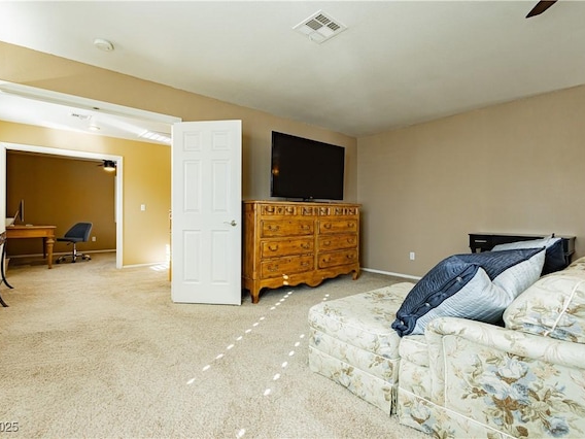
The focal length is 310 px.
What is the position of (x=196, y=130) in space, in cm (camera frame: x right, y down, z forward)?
(-106, -98, 338)

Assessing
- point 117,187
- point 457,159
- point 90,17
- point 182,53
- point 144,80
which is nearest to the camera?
point 90,17

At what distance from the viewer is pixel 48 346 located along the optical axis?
223 centimetres

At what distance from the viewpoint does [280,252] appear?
11.9 feet

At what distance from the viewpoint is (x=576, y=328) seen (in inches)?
41.2

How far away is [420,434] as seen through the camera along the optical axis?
138cm

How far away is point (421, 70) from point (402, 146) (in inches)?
77.4

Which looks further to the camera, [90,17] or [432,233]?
[432,233]

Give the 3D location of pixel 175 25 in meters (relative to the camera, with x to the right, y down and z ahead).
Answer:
(-0.88, -1.47, 2.31)

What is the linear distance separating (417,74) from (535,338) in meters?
2.77

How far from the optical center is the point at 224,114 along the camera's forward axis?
388 centimetres

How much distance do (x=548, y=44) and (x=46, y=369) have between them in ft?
14.4

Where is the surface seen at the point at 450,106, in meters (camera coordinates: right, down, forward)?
(2.03, -1.45, 3.96)

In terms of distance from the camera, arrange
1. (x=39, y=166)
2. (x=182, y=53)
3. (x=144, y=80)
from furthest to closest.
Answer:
(x=39, y=166) → (x=144, y=80) → (x=182, y=53)

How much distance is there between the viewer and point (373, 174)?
5.30 m

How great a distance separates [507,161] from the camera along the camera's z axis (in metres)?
3.84

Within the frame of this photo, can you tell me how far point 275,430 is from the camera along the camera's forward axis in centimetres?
139

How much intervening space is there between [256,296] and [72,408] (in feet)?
6.60

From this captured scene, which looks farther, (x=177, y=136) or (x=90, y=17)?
(x=177, y=136)

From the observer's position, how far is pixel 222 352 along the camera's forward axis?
2165 millimetres

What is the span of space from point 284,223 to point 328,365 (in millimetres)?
2038

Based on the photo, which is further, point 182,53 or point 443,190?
point 443,190

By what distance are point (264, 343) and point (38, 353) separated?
156 centimetres
